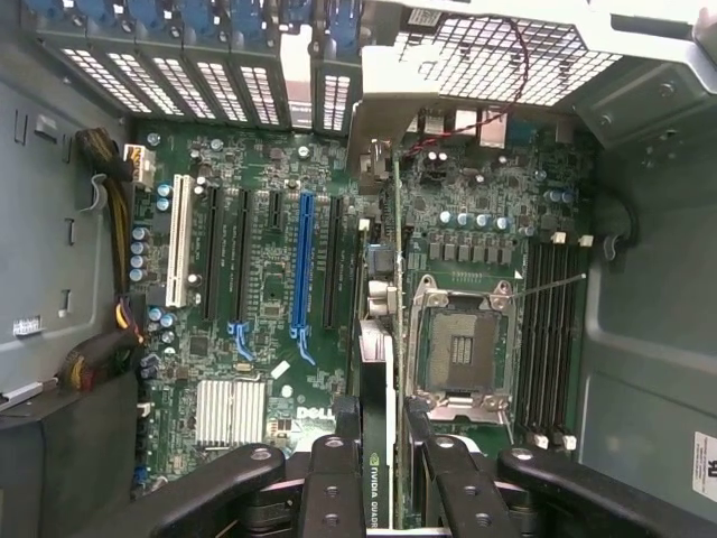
Prompt: What depth does the camera see the motherboard at [258, 291] at in m? Just the number.
Response: 0.300

Prompt: Compute the norm of the vector from point [296, 474] to point [691, 390]. Answer in m. Just the number.
Response: 0.228

Prompt: Looking at this photo, what's the depth of point [296, 474] in m? Just the number.
Response: 0.102

